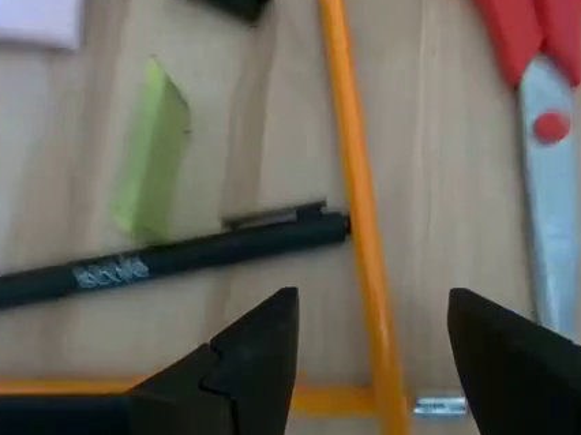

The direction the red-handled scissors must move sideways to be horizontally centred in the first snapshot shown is left.
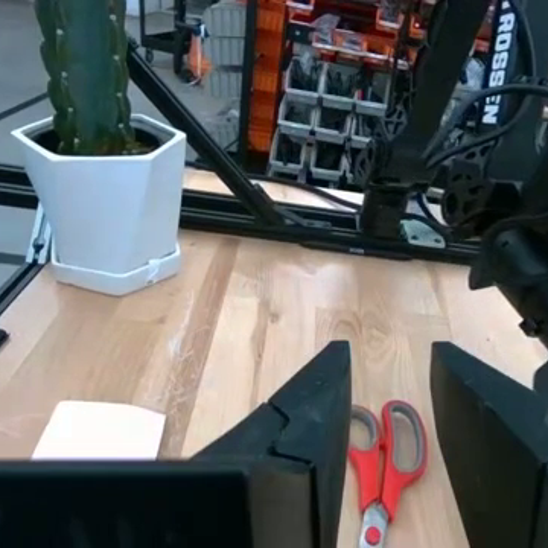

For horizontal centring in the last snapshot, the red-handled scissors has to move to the left.
